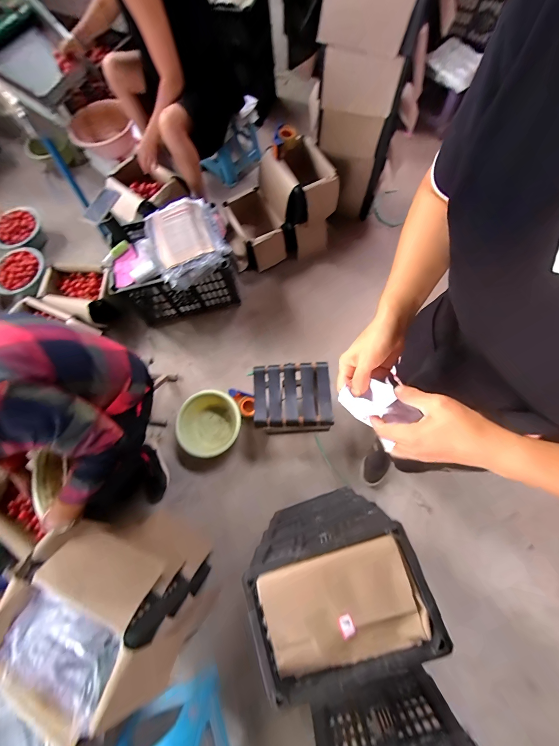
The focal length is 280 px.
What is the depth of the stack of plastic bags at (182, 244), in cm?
113.1
